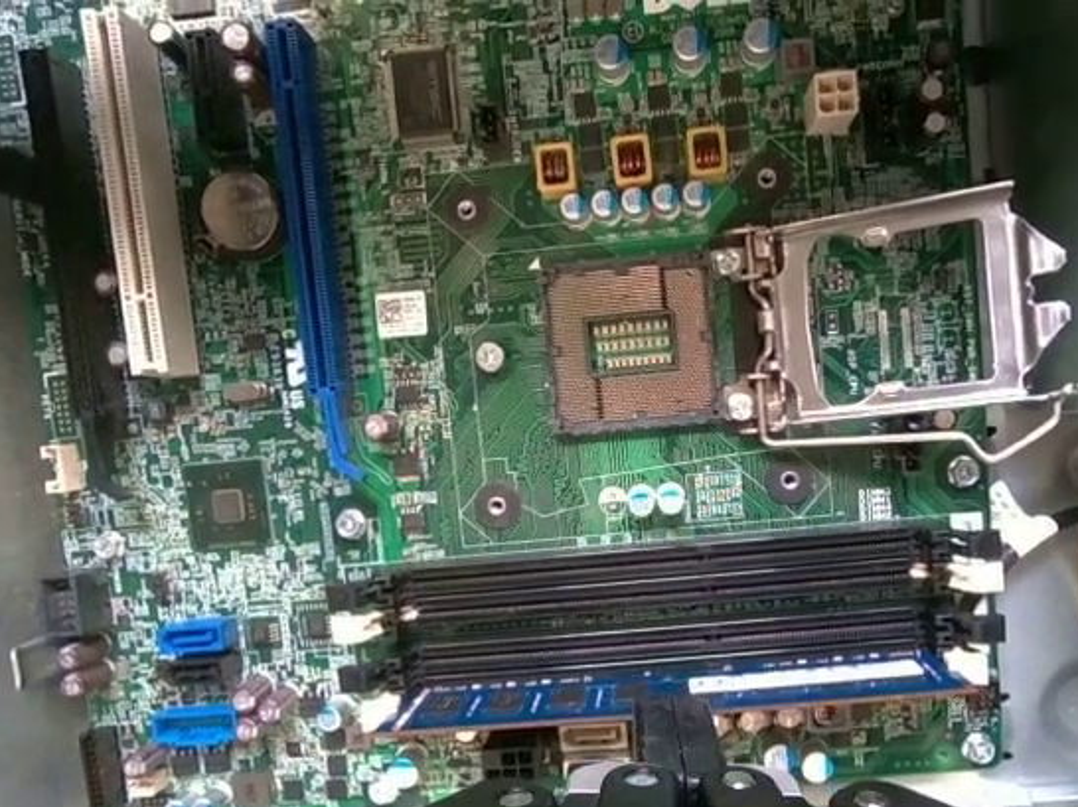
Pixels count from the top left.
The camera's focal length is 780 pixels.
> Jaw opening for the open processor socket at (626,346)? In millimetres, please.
41
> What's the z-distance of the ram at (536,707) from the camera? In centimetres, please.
18.8
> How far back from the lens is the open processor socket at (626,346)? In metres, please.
0.197
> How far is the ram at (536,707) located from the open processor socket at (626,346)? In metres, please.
0.092
